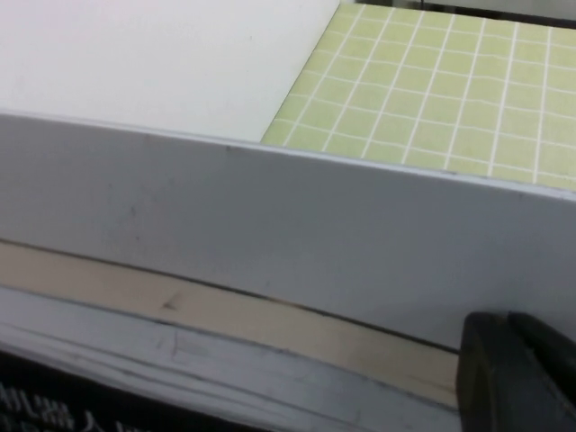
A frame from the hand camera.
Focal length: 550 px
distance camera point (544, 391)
About 8.5 centimeters.

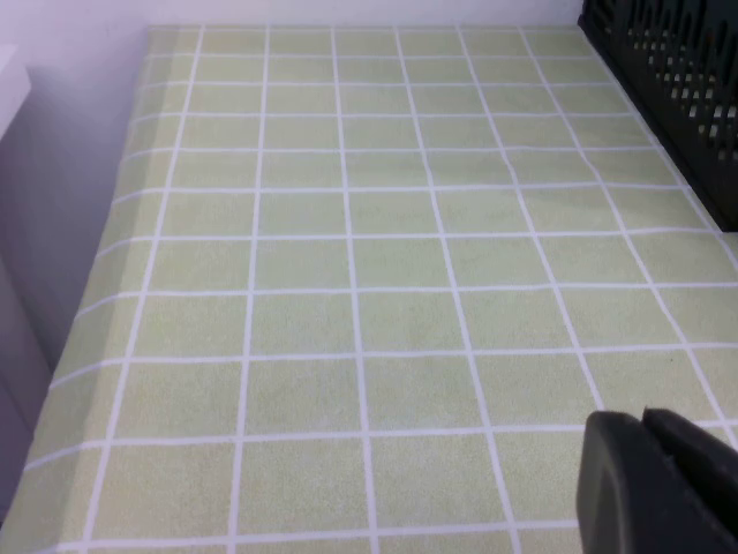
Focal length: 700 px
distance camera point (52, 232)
About 62.5 centimeters.

